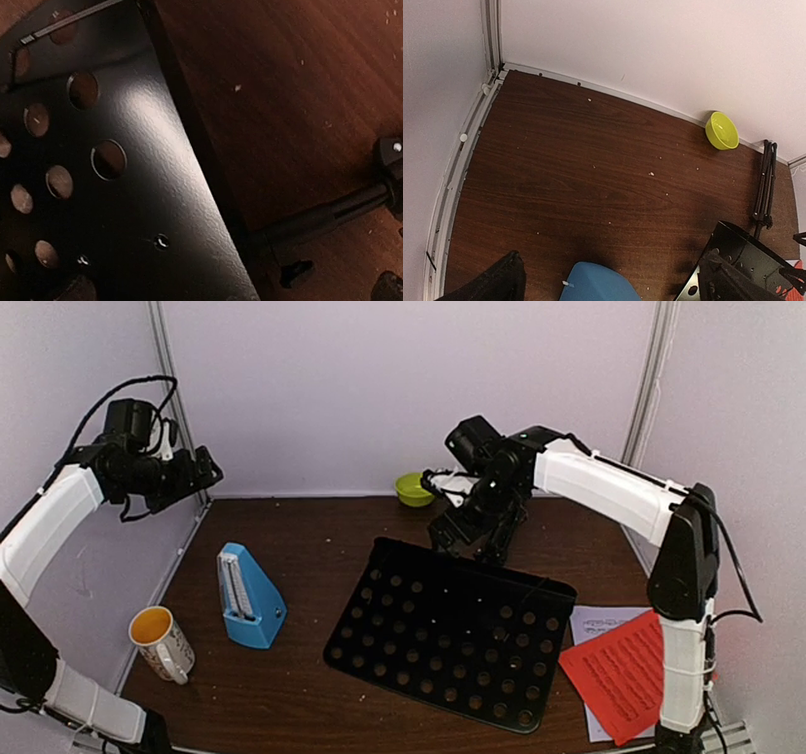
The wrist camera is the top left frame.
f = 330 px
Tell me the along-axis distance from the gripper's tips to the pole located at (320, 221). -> 4.1 inches
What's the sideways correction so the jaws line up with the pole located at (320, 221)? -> 2.4 inches to the right
